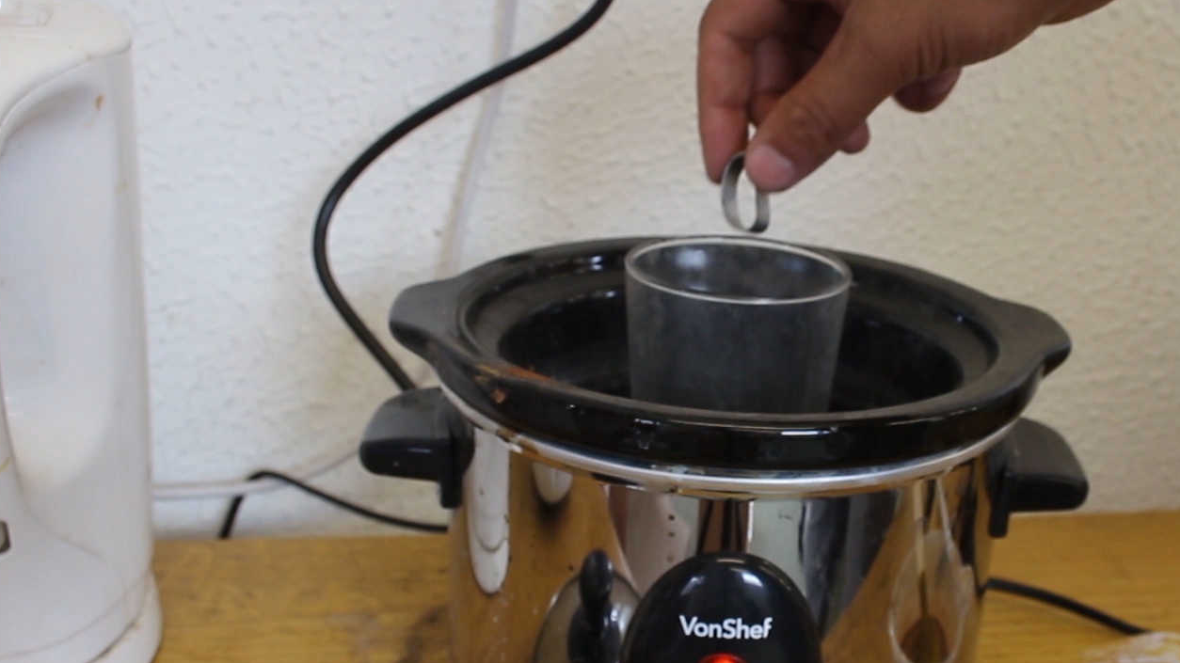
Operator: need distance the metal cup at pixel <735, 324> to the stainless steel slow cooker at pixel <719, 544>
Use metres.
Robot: That's roughly 0.091 m.
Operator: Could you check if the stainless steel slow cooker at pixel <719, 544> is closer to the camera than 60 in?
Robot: yes
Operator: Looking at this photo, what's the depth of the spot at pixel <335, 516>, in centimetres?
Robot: 92.2 cm.
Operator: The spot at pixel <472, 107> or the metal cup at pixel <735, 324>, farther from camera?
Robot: The spot at pixel <472, 107> is further.
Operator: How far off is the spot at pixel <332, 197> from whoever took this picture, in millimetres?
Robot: It's about 811 mm away.
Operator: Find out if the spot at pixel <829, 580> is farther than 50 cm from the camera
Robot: yes
